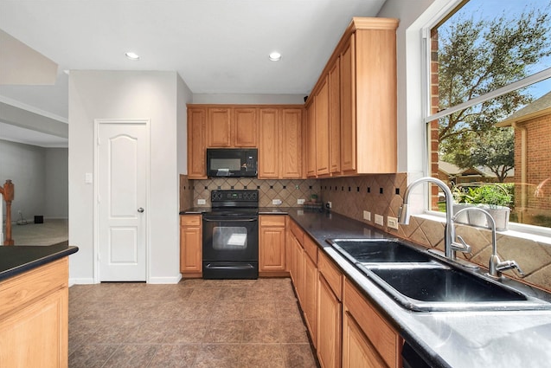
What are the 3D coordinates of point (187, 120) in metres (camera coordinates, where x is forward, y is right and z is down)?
(3.65, -1.28, -0.92)

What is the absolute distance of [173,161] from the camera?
3.18 meters

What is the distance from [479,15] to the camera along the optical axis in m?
1.35

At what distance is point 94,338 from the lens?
207 cm

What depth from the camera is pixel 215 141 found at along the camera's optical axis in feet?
12.1

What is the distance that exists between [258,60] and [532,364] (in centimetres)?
305

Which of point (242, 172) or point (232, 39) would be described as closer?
point (232, 39)

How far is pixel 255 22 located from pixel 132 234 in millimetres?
2808

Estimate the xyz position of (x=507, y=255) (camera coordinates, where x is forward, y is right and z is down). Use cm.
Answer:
(105, 97, 30)

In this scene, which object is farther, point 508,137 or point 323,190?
point 323,190

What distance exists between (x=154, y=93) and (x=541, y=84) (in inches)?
136

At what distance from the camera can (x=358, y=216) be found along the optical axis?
8.37ft

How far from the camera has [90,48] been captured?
263 cm

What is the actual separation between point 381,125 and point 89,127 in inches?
134

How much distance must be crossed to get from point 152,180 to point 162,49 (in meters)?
1.51

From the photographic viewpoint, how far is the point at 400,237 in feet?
5.76

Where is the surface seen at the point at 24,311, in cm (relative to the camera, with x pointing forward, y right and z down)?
(110, -110, 56)

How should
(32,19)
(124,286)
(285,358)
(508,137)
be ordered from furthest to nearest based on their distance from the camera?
1. (124,286)
2. (32,19)
3. (285,358)
4. (508,137)

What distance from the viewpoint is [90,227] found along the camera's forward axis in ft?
10.3

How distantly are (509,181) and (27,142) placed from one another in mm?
11739

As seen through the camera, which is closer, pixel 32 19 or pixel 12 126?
pixel 32 19

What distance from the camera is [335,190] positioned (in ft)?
11.0

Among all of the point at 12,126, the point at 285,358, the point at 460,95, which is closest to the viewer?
the point at 460,95
